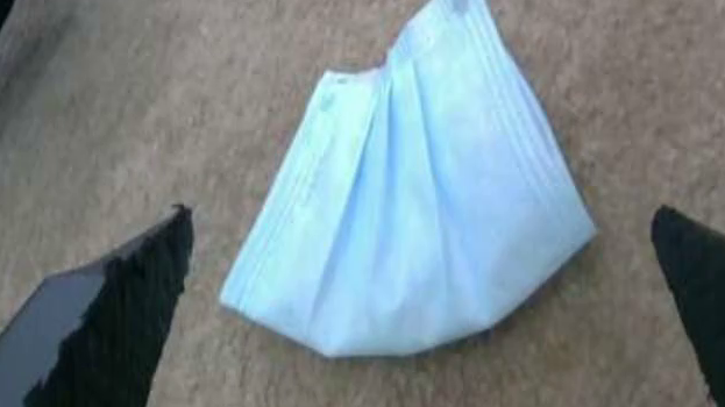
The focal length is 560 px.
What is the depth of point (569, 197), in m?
0.16
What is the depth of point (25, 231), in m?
0.32
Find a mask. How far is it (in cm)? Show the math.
Location: (414, 222)
Opposite edges: (261, 325), (534, 96)
Size in the image = √((534 − 261)² + (325 − 96)²) = 356 px
True size ≈ 11.0 cm
Distance from the camera = focal length × true size ÷ size in the image = 560 × 11.0 ÷ 356 = 17.3 cm
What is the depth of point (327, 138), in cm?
21.0
